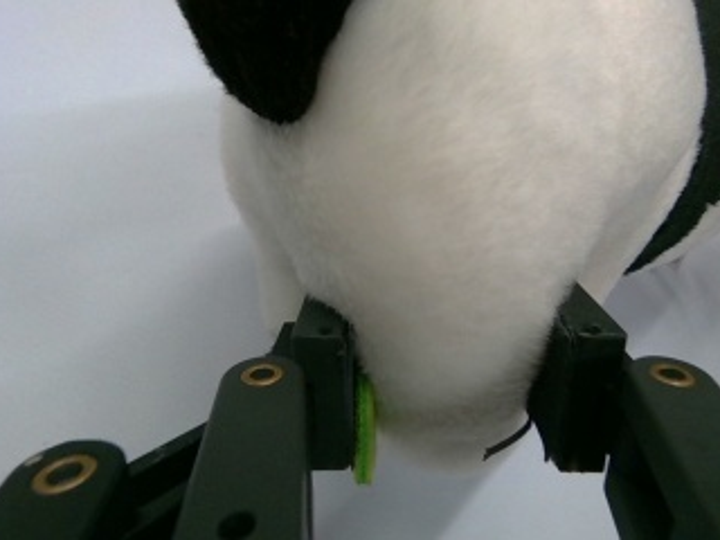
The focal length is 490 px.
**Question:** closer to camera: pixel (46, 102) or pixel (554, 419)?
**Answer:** pixel (554, 419)

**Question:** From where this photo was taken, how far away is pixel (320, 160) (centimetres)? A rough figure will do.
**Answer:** 7 centimetres

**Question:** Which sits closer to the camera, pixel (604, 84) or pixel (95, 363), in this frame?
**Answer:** pixel (604, 84)

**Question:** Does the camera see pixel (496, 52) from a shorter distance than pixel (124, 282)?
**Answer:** yes

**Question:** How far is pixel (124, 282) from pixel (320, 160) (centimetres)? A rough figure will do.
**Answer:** 11 centimetres

